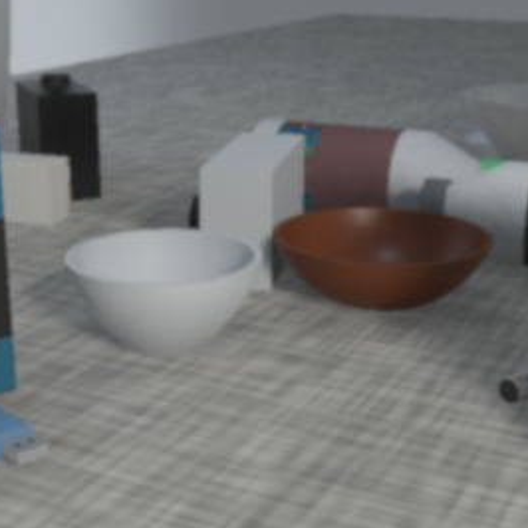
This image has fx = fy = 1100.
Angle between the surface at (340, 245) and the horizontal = 50 degrees
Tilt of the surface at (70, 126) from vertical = 0 degrees
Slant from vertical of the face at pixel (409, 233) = 32 degrees
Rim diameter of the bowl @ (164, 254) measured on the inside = 7.7 cm
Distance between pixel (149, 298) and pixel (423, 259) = 18.5 cm
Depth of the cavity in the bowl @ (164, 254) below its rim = 3.7 cm
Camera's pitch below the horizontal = 17 degrees
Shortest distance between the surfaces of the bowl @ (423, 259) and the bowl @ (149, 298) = 2.5 cm
